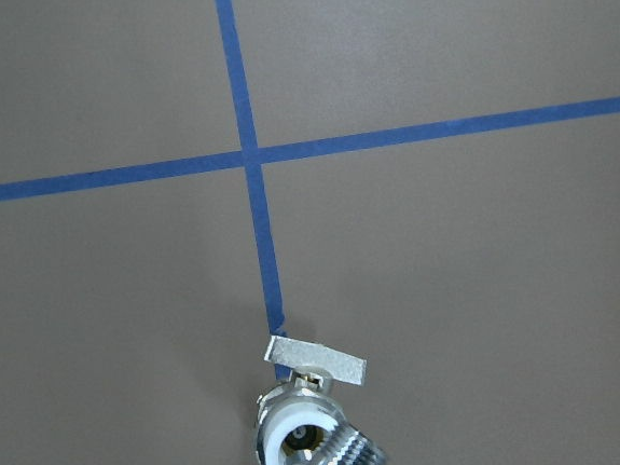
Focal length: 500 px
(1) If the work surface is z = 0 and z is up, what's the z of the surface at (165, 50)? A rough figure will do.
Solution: Relative to the work surface, the height of the surface at (165, 50) is 0 millimeters.
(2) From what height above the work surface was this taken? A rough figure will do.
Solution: The camera is 291 millimeters above the work surface.
